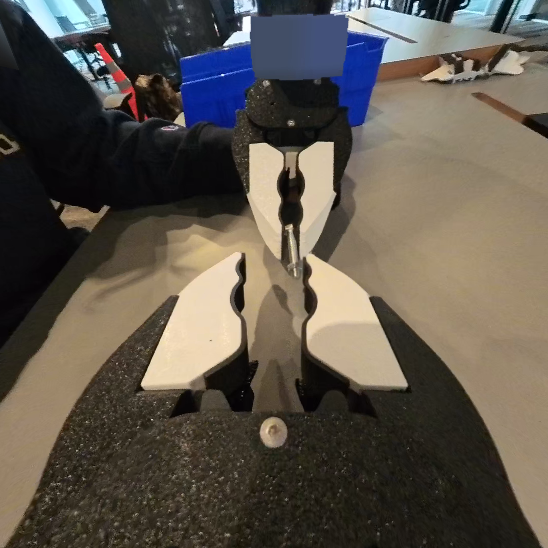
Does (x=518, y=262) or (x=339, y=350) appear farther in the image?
(x=518, y=262)

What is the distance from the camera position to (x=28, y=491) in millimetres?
127

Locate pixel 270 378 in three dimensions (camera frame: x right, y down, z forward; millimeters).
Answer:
(-2, 68, 151)

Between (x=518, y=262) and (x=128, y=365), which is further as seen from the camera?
(x=518, y=262)

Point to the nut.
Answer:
(294,269)

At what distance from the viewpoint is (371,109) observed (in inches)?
16.49

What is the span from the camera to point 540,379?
0.134m

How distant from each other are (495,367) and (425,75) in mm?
646

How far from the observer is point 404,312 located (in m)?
0.169

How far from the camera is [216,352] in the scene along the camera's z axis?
0.070 metres

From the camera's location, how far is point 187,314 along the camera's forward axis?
0.084m

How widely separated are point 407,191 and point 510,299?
146 millimetres

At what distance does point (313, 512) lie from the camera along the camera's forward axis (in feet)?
0.126

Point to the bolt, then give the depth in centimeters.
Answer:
(290, 246), 15.8 centimeters

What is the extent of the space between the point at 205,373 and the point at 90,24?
17.318 ft

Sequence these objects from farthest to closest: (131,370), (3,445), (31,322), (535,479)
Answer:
(31,322), (3,445), (535,479), (131,370)

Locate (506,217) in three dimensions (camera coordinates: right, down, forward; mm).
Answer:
(218, -53, 216)

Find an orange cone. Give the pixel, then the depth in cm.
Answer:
(114, 68), 183.4 cm

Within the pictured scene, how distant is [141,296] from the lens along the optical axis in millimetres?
205

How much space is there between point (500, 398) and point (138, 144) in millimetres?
378

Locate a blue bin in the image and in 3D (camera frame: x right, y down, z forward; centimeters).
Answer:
[213, 89], at (-7.8, -24.0, 29.9)
